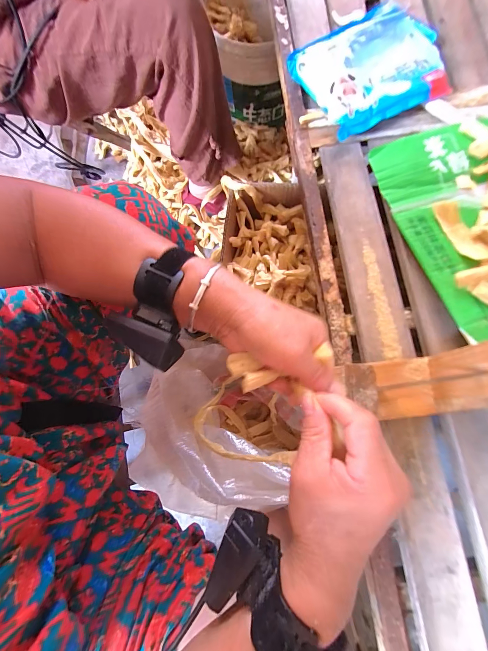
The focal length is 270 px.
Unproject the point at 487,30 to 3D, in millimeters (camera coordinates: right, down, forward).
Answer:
(367, -442, 402)

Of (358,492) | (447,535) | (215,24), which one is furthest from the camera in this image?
(215,24)

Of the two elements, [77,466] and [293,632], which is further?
[77,466]

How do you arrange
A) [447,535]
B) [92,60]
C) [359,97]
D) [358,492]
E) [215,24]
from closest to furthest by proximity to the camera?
[358,492] → [447,535] → [359,97] → [92,60] → [215,24]

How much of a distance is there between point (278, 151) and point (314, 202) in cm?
44.7

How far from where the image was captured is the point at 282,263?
0.490 meters

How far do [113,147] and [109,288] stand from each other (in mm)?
825

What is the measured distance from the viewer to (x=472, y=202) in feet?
1.112

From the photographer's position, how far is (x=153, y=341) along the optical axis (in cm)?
23.2

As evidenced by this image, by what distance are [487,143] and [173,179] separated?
677 mm

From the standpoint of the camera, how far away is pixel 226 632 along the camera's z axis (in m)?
0.193

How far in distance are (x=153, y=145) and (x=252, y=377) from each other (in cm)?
78.6

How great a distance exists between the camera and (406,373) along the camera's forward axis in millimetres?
280

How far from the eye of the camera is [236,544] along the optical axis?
19.6 centimetres

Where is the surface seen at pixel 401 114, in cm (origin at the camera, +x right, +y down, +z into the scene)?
(22.5, -29.9, 38.3)

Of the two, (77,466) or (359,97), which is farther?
(359,97)

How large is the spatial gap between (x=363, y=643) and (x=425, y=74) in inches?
35.26

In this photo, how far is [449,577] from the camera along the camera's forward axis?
0.844 ft

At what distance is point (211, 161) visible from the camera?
1.925ft

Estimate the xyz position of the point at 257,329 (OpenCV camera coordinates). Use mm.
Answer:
(11, 3, 210)

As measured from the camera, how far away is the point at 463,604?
0.251 metres

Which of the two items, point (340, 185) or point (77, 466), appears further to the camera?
point (340, 185)

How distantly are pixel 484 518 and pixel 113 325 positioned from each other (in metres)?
0.414
